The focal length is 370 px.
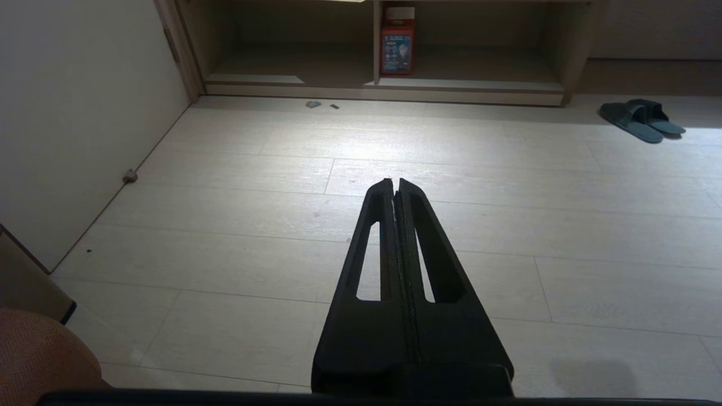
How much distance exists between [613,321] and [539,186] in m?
0.483

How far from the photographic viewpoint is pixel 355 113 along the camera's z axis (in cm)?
154.9

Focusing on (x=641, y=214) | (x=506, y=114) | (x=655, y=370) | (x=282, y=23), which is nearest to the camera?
(x=655, y=370)

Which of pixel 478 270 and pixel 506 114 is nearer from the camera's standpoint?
pixel 478 270

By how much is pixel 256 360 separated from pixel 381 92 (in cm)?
119.7

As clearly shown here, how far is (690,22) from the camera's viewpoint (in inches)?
68.49

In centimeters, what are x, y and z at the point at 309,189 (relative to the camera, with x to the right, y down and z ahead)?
(-17.4, -5.3, 119.9)

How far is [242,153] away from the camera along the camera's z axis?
1.355m

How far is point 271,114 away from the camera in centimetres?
155.3

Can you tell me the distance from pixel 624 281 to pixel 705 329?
0.173 meters

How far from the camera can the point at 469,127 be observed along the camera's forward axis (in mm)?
1452

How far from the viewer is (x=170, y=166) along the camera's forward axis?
130.6 cm

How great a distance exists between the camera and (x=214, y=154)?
135.2 centimetres

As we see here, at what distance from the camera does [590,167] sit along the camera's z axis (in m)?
1.259

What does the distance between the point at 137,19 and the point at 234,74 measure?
461 millimetres

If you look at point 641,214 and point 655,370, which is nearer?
point 655,370

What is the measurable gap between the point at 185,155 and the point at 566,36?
5.235 ft

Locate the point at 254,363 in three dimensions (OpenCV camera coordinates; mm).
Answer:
(-238, 342, 793)

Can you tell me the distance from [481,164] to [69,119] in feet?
4.184

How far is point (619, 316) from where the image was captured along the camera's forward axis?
85.3 centimetres

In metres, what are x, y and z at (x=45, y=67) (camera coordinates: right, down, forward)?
(-0.839, -0.365, 0.961)

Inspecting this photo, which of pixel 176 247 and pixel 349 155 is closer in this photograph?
pixel 176 247

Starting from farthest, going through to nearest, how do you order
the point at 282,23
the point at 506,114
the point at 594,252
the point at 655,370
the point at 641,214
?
the point at 282,23, the point at 506,114, the point at 641,214, the point at 594,252, the point at 655,370
